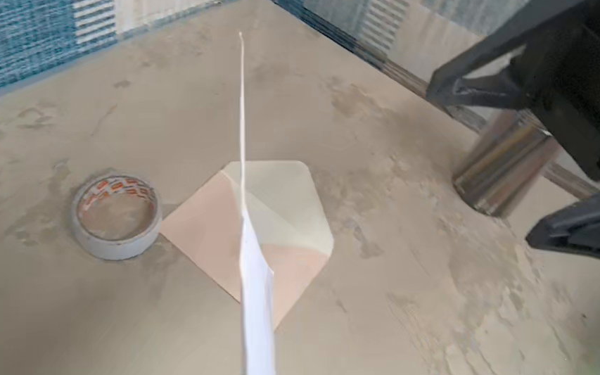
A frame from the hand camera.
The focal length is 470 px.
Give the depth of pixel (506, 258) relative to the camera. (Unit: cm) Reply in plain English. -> The distance from the camera to pixel (506, 258) comes out to 61.1 cm.
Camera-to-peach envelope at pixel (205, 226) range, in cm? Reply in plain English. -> The camera sees the peach envelope at pixel (205, 226) at a depth of 52.0 cm.
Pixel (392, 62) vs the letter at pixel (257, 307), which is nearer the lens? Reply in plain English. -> In the comparison between pixel (392, 62) and the letter at pixel (257, 307), the closer to the camera is the letter at pixel (257, 307).
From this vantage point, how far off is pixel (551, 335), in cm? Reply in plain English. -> Pixel (551, 335) lies at roughly 55.8 cm from the camera.
